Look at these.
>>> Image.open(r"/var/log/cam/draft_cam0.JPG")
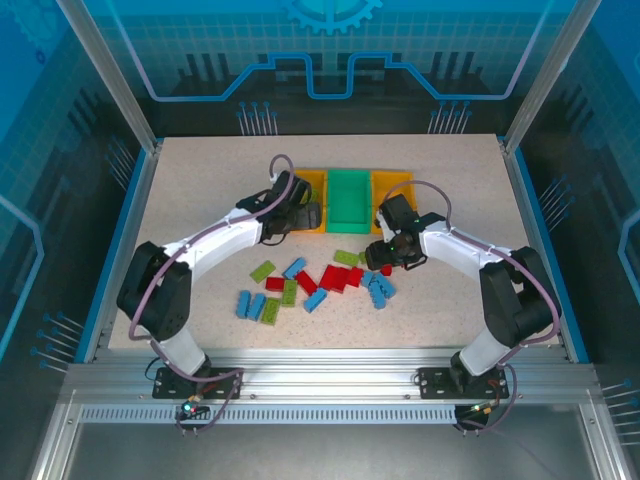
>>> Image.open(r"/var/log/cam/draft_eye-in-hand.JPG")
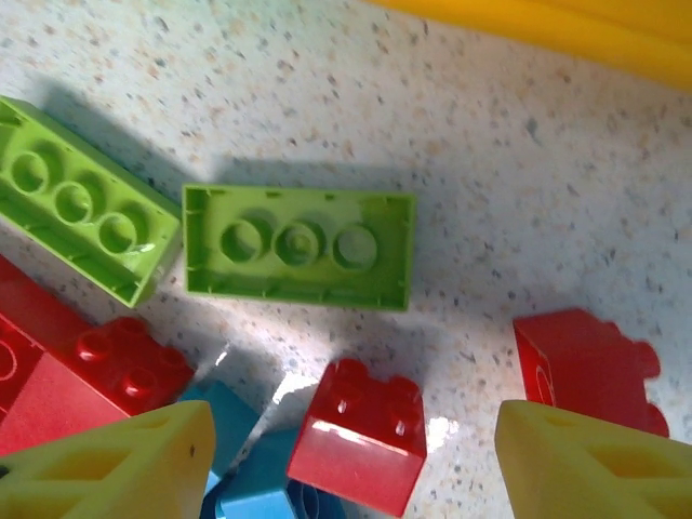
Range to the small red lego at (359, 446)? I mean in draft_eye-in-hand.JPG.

roughly 10.6 centimeters

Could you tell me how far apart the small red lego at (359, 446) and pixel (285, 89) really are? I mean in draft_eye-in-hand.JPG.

roughly 10.0 centimeters

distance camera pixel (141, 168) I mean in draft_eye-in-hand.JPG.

roughly 13.2 centimeters

